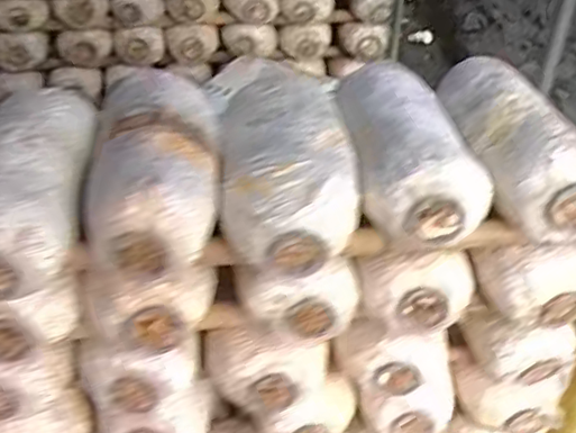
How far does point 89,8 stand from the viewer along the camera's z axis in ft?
6.061

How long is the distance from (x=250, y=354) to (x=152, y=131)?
32.2 centimetres

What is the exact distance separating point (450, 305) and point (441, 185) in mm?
192

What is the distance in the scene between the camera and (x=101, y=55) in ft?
6.428

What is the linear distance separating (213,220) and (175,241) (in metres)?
0.059

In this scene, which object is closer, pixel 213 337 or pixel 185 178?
pixel 185 178

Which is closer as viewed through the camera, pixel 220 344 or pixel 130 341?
pixel 130 341

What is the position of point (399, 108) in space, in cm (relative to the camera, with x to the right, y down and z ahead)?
(14.3, -13.8, 88.3)

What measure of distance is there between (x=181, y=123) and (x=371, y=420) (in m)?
0.517

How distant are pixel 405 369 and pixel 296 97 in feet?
1.302

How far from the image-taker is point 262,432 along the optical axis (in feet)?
3.229

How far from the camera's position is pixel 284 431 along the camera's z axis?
0.985 m

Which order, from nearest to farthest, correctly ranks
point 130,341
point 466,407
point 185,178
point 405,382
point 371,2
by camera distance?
point 185,178 < point 130,341 < point 405,382 < point 466,407 < point 371,2

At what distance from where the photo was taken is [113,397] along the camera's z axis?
3.060ft

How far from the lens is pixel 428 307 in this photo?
0.878 meters

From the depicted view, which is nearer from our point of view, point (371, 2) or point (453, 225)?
point (453, 225)

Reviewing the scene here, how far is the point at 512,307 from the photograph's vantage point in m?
0.893

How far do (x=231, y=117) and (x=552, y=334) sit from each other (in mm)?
525

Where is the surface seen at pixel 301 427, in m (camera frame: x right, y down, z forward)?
(0.019, 0.300, 0.987)

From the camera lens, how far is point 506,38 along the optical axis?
274.3cm

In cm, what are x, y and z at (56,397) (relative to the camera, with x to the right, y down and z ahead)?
(-31.6, 24.7, 95.6)

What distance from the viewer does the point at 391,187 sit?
2.576ft

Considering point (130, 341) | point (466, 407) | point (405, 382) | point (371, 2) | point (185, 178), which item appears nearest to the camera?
point (185, 178)
